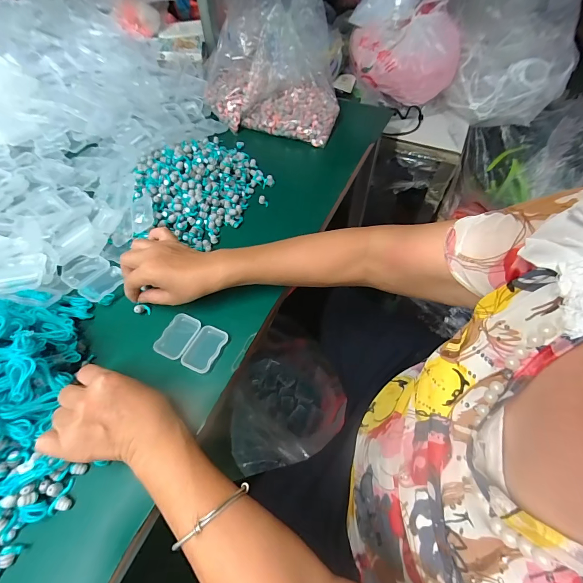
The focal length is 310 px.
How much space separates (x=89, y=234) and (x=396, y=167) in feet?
2.453

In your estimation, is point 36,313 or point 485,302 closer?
point 485,302

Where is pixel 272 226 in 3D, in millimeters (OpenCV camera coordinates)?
(-50, -174, 826)

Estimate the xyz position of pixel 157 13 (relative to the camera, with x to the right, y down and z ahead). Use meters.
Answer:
(-0.324, -0.675, 0.754)

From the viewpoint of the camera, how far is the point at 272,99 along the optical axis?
2.150ft

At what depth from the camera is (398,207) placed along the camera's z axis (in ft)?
3.020

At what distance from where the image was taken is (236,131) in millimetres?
651

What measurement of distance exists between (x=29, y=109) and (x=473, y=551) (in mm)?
837

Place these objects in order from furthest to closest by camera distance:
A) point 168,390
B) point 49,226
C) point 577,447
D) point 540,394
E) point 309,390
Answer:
point 309,390, point 49,226, point 168,390, point 540,394, point 577,447

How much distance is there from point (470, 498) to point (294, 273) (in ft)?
0.866

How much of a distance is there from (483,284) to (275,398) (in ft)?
2.442

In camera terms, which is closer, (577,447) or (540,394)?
(577,447)

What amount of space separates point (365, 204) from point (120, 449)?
84.7 cm

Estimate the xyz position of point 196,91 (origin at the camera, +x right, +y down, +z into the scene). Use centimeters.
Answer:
(-20.9, -44.4, 68.9)

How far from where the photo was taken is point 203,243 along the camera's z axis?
463mm

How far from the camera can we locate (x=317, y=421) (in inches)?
34.42

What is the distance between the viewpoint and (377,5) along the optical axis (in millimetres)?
688

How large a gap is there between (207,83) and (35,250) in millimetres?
496

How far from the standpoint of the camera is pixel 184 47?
2.488 ft

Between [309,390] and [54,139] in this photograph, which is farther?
[309,390]

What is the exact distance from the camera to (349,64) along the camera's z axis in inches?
31.05

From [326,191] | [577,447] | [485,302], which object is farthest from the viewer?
[326,191]

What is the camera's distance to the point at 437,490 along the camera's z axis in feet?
0.814
